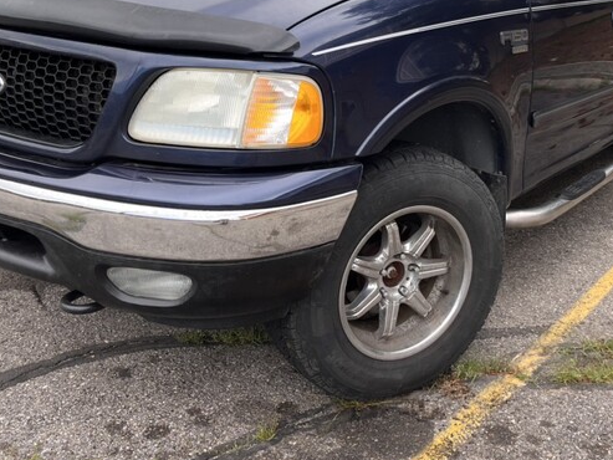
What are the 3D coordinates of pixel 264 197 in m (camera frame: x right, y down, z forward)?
(-0.11, -0.09, 2.10)

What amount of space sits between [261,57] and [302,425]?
4.09ft

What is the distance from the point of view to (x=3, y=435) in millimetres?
2685

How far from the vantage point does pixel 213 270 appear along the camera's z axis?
2156mm

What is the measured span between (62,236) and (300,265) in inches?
25.1

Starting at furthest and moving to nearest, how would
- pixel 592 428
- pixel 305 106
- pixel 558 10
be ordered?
pixel 558 10 → pixel 592 428 → pixel 305 106

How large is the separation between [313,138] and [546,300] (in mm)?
1835

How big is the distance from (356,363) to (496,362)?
2.36ft

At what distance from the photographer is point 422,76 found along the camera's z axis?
2454 millimetres

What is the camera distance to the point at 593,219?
4601 mm

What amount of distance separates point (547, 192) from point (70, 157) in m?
3.41

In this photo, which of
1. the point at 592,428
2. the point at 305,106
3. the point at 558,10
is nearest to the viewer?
the point at 305,106

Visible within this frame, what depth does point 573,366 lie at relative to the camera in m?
3.01

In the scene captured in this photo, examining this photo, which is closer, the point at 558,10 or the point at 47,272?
the point at 47,272

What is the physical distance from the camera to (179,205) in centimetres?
209

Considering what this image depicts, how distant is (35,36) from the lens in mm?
2333

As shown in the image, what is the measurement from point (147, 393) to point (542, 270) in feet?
6.58

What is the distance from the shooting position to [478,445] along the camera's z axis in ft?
8.46

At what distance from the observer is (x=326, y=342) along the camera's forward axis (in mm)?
2477

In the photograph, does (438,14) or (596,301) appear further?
(596,301)

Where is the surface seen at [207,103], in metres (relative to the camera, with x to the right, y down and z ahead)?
(-0.26, -0.34, 2.16)

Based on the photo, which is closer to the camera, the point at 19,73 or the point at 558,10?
the point at 19,73

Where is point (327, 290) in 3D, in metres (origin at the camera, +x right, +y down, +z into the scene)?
(0.06, 0.18, 2.39)
